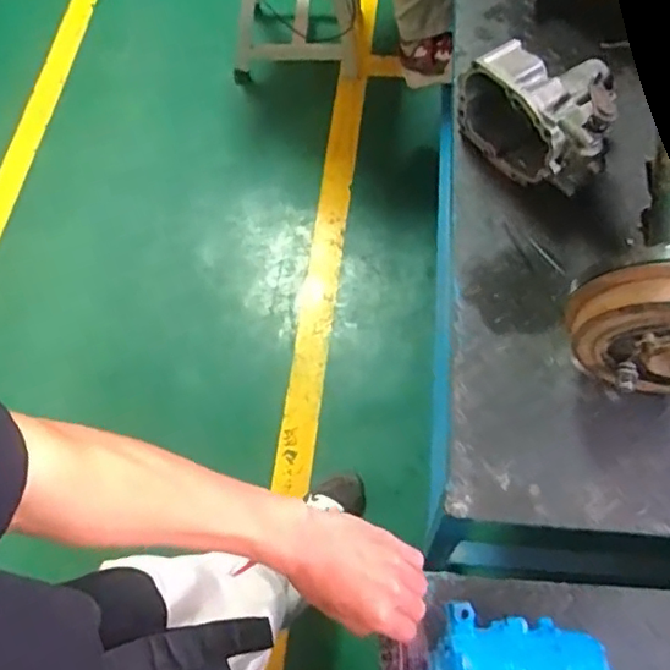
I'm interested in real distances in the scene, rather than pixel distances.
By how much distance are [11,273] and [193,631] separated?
5.156ft

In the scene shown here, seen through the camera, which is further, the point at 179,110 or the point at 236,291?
the point at 179,110

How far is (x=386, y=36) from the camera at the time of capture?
2.12 metres

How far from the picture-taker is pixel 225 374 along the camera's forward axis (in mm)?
1739

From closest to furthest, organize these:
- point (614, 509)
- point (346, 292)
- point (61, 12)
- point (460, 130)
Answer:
point (614, 509) → point (460, 130) → point (346, 292) → point (61, 12)

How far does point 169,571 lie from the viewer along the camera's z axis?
68.0 centimetres

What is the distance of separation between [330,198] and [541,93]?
1.04 m

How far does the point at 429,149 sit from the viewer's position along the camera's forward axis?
196.9 centimetres

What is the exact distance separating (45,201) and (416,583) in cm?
177.6

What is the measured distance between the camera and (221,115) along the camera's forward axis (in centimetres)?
204.5

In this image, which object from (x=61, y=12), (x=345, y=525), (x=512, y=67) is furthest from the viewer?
(x=61, y=12)

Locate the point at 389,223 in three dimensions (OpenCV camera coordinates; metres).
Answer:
(0.158, -0.326, 1.978)

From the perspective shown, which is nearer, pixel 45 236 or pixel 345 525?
pixel 345 525

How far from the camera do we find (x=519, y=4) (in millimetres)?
1169

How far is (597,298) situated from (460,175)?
0.37 meters

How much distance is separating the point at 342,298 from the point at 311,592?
4.181ft

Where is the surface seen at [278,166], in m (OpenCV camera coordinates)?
(-0.165, -0.487, 1.969)

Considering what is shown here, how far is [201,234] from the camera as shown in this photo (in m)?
1.91

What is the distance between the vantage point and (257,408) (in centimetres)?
168.4

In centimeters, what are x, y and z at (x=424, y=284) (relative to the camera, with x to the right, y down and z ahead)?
(22.5, -12.7, 170.2)

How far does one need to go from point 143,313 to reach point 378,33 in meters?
1.15

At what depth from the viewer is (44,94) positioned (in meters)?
2.15

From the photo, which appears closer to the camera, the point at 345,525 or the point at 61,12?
the point at 345,525
